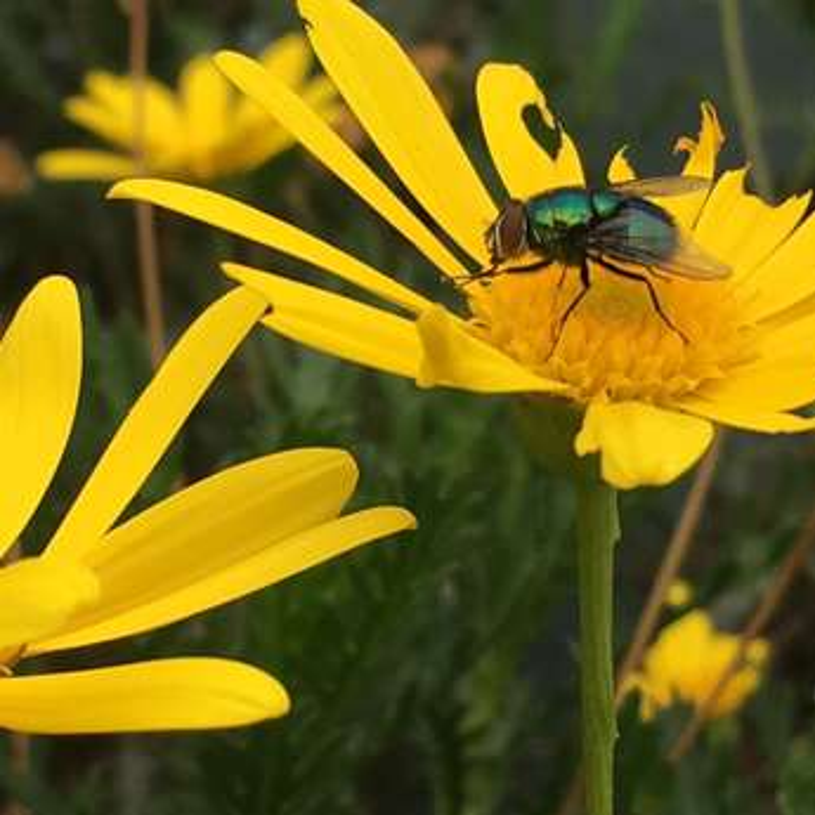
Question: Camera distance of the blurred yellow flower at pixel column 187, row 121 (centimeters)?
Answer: About 28.1 centimeters

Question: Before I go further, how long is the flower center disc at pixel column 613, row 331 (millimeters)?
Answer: About 12 millimeters

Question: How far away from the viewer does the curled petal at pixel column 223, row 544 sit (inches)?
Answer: About 5.1 inches

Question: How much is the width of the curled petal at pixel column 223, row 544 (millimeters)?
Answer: About 4 millimeters

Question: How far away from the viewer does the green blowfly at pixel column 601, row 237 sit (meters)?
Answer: About 0.142 meters

